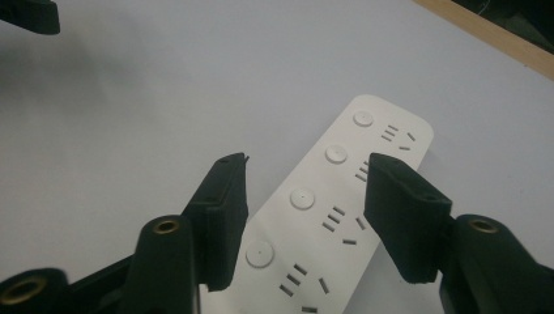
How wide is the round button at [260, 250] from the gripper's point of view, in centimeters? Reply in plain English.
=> The true width of the round button at [260, 250] is 1.5 centimetres.
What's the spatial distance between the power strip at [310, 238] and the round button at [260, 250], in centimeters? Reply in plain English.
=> The real-world distance between the power strip at [310, 238] and the round button at [260, 250] is approximately 2.9 centimetres.
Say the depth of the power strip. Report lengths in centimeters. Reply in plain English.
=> The z-distance from the camera to the power strip is 16.1 centimetres.
